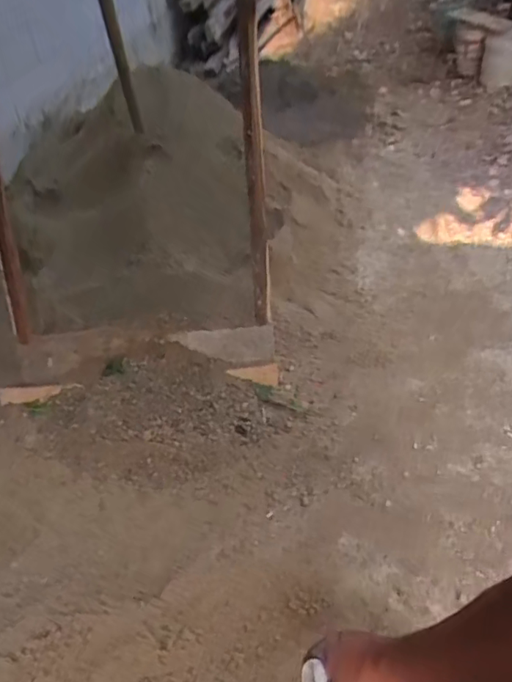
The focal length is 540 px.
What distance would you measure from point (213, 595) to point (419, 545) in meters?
0.596

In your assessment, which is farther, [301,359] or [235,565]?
[301,359]

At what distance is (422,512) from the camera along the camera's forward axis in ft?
5.181

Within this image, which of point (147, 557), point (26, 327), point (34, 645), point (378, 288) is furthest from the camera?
point (378, 288)

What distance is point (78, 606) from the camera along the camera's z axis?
121.8 centimetres

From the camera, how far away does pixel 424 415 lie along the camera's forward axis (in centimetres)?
186.3

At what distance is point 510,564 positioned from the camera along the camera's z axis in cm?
146.7

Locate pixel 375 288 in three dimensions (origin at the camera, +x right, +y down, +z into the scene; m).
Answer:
(0.514, -0.225, 2.318)

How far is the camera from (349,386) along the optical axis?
193.5 cm

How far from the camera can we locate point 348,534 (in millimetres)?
1521

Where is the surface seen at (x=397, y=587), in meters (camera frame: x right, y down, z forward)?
(0.370, 0.644, 1.415)

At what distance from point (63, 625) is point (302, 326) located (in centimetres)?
130.9

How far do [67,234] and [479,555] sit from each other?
5.673 feet

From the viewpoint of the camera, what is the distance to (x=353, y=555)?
1.479 meters

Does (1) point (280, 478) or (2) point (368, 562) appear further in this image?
(1) point (280, 478)

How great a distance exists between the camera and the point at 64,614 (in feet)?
3.908

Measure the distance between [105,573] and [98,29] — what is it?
2196 mm

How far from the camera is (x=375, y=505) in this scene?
1596mm

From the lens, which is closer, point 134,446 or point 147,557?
point 147,557

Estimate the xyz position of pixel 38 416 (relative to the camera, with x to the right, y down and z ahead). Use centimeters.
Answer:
(-74.1, 25.6, 184.2)

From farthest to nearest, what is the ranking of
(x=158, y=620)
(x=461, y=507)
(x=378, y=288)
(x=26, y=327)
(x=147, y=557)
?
(x=378, y=288) > (x=26, y=327) > (x=461, y=507) > (x=147, y=557) > (x=158, y=620)

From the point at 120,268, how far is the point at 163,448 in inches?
30.75

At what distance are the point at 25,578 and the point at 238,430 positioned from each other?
734mm
